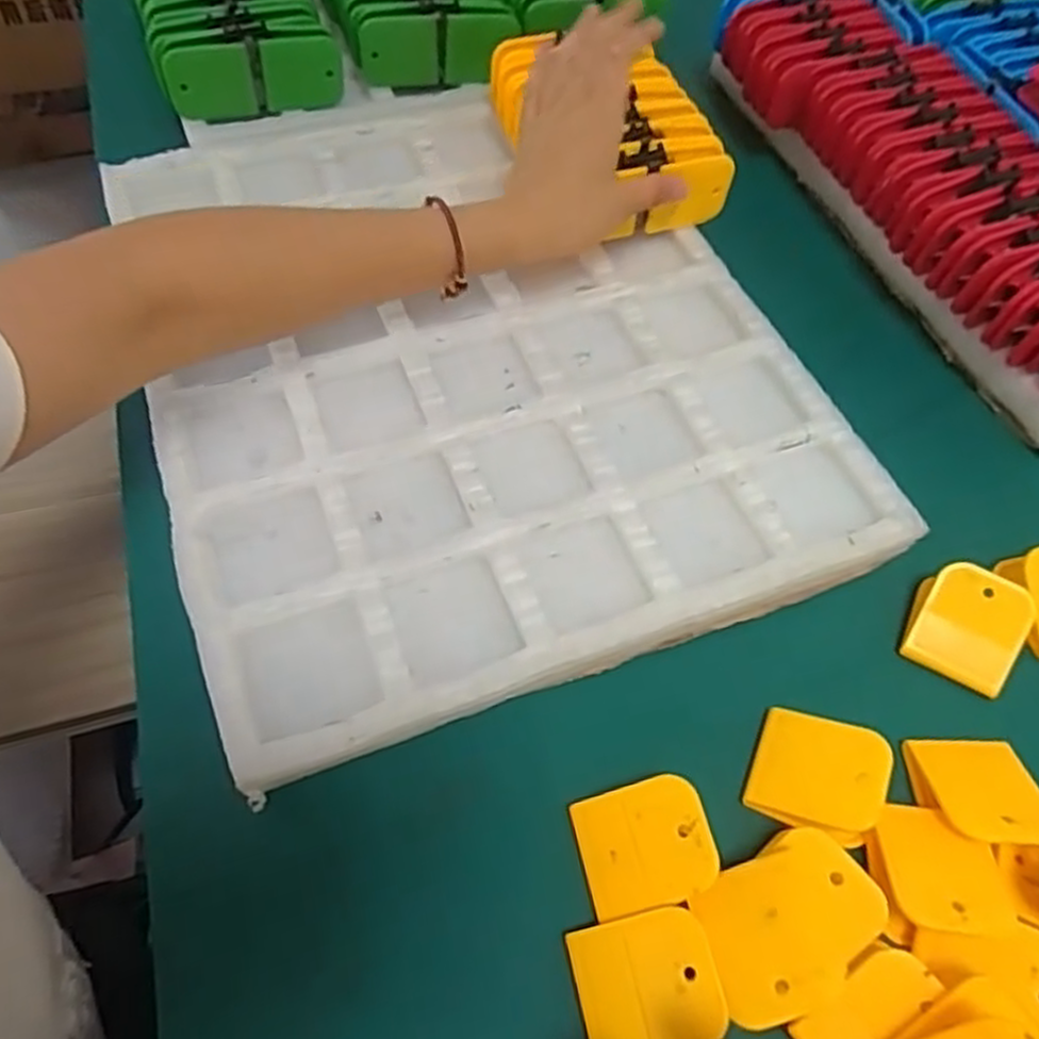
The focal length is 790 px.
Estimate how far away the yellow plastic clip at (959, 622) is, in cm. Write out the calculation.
Edge pixels: (915, 598), (1021, 651)
Physical span: about 5.9 cm
Span in the image = sqrt((1021 - 915)^2 + (651 - 598)^2) = 119 px
Distance from the camera = focal length * physical span / span in the image = 790 * 5.9 / 119 = 39.2 cm
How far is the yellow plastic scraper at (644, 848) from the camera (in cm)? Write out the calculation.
Edge pixels: (581, 863), (709, 827)
Physical span: about 5.5 cm
Span in the image = sqrt((709 - 581)^2 + (863 - 827)^2) = 133 px
Distance from the camera = focal length * physical span / span in the image = 790 * 5.5 / 133 = 32.7 cm
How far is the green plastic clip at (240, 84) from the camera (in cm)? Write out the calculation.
Edge pixels: (162, 87), (343, 69)
Physical span: about 12.6 cm
Span in the image = sqrt((343 - 162)^2 + (87 - 69)^2) = 182 px
Distance from the camera = focal length * physical span / span in the image = 790 * 12.6 / 182 = 54.7 cm
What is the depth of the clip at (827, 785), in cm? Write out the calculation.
Edge pixels: (753, 756), (887, 795)
Physical span: about 6.2 cm
Span in the image = sqrt((887 - 753)^2 + (795 - 756)^2) = 140 px
Distance from the camera = focal length * physical span / span in the image = 790 * 6.2 / 140 = 35.0 cm
